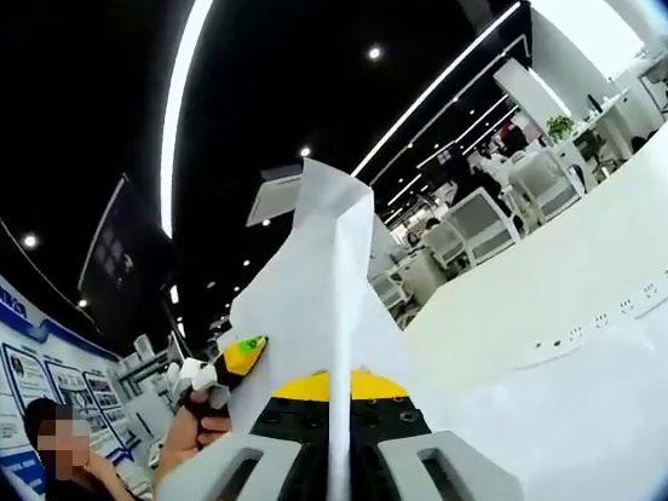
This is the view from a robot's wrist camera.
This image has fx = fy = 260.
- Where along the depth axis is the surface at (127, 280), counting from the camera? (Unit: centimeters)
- 62cm
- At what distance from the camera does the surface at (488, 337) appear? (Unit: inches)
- 15in
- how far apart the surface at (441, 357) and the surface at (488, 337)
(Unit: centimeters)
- 11cm
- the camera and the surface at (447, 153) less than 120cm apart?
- nope
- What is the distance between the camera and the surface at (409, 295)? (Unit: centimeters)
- 335cm
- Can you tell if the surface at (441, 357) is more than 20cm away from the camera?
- yep
